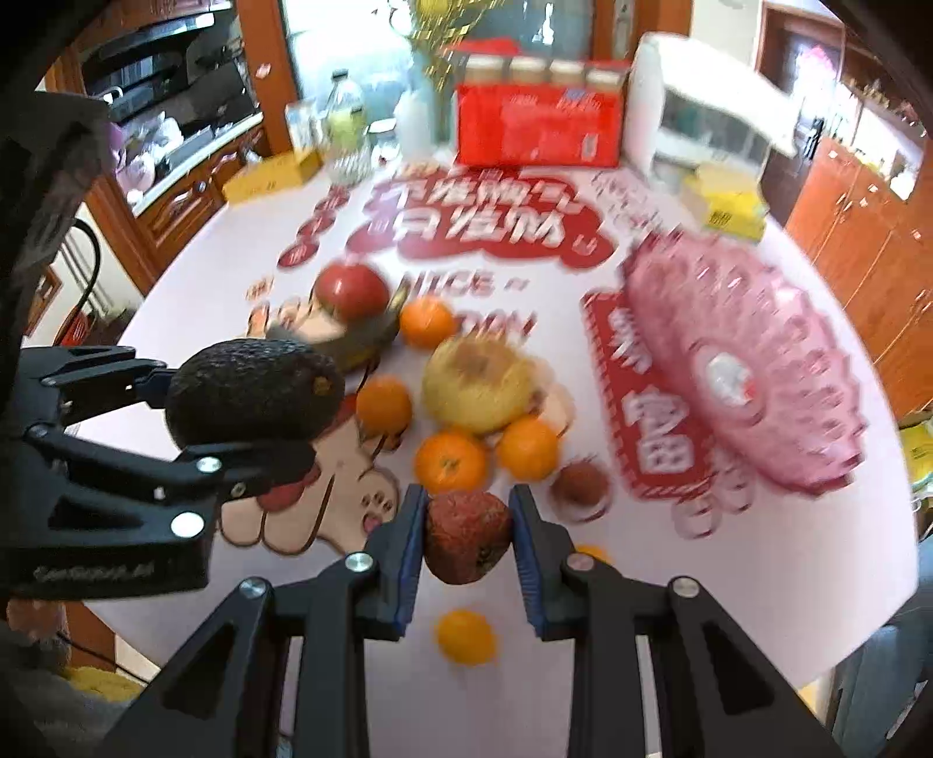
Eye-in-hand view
The horizontal direction the red apple must move in the image to reach the red carton at (537,131) is right.
the depth move for the red carton at (537,131) to reach the red apple, relative to the camera, is closer
With the large speckled yellow pear as reference, camera depth of the red carton at (537,131): farther.
The vertical direction in the picture that takes the large speckled yellow pear to the red carton at (537,131) is up.
The way the red apple must go, vertically in the frame, to land at the red carton at (537,131) is up.
